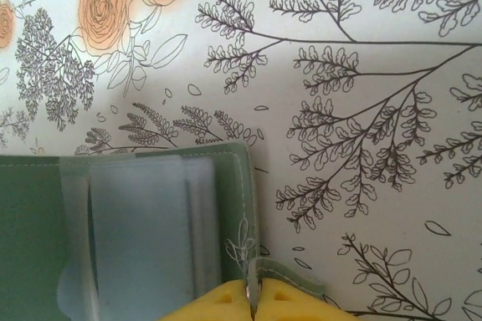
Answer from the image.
(1) Could you work out how far sideways the hand has to go to line up with the card holder located at <146, 225>, in cm? A rough figure will do.
Solution: left: 4
(2) how far do the fingers have to go forward to get to the card holder located at <146, 225>
(Unit: cm) A rough figure will do.
Solution: 2
